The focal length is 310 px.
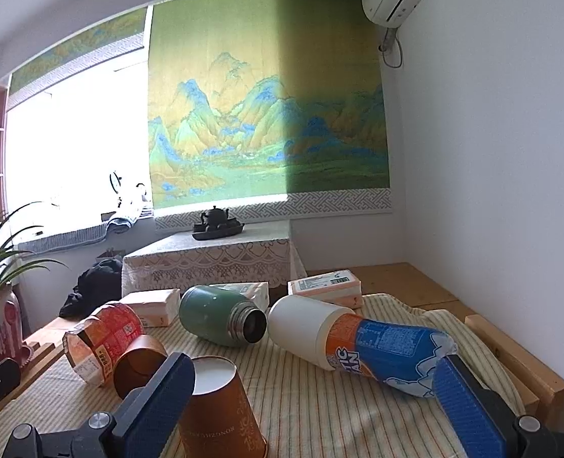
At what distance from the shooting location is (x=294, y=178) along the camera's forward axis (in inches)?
71.24

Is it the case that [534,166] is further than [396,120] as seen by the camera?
No

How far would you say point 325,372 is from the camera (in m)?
0.321

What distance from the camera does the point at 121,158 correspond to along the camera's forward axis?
7.106 ft

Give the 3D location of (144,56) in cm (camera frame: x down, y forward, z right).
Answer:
(-122.7, 180.6, -97.9)

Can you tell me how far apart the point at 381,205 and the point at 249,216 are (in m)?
0.786

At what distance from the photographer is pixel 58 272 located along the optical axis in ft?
6.229

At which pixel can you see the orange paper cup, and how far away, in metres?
[223,424], 0.179 metres

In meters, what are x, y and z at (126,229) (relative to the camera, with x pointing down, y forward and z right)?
(-0.023, 1.816, -0.989)

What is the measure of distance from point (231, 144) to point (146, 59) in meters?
0.972

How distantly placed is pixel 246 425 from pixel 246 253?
0.971 meters

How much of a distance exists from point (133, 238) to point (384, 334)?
74.99 inches

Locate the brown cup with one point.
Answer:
(137, 368)

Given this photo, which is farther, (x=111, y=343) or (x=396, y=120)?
(x=396, y=120)

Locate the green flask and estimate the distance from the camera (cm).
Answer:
(223, 315), 37.7 cm

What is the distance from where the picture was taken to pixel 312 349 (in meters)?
0.309

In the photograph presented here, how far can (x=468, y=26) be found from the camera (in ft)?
2.799

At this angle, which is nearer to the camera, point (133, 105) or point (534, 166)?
point (534, 166)

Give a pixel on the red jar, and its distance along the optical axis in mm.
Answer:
[102,340], 310 mm

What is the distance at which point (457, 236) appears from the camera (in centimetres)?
118.9

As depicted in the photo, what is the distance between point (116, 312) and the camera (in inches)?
13.89
